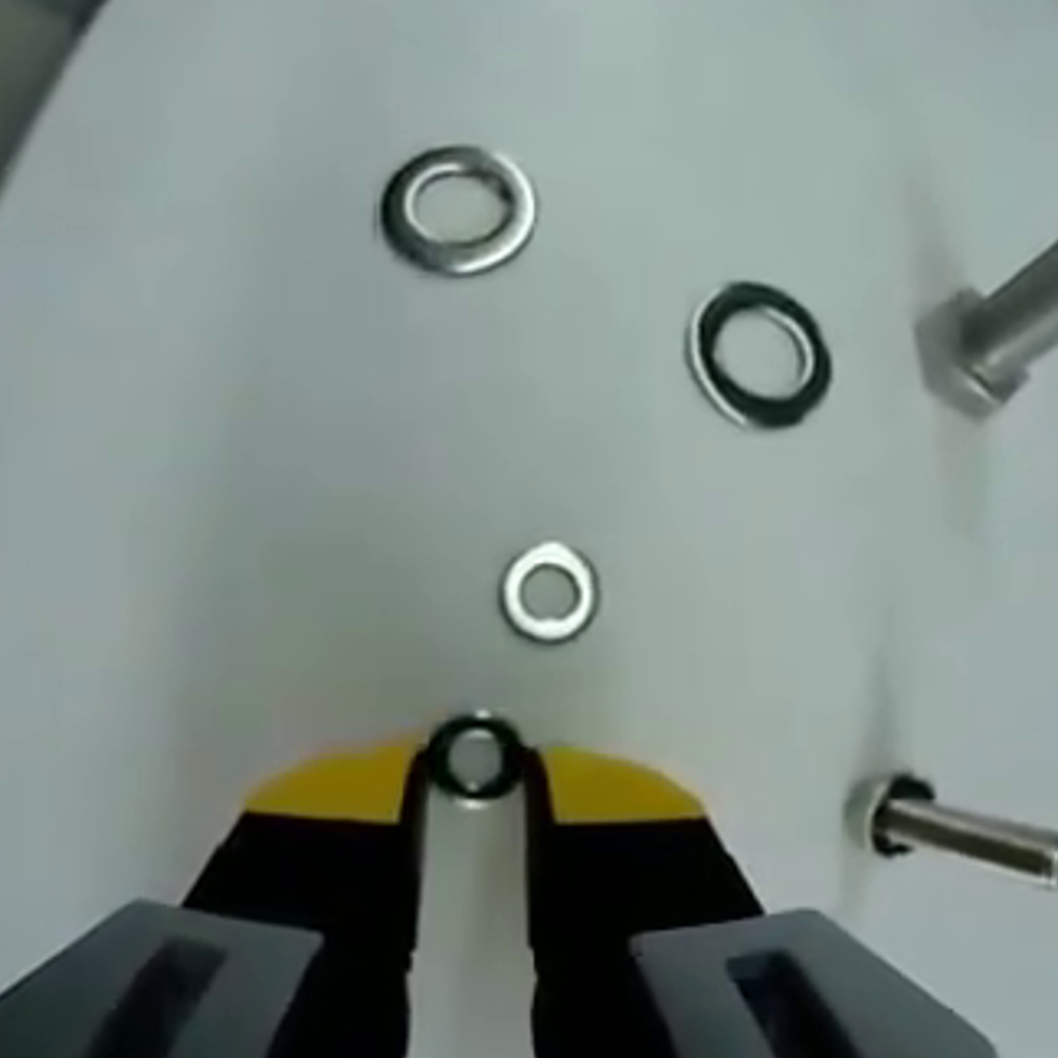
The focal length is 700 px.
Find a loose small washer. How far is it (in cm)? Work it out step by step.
Position in the image: (545, 597)
Endpoints: (512, 630), (584, 558)
Span in pixels = √((584 − 512)² + (630 − 558)²) = 102 px
Physical span ≈ 1.9 cm
Depth = focal length × physical span ÷ span in pixels = 700 × 1.9 ÷ 102 = 13.0 cm
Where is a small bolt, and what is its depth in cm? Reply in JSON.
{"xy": [964, 836], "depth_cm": 8.0}
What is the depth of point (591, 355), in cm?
14.2
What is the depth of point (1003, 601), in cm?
12.5
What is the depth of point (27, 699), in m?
0.124
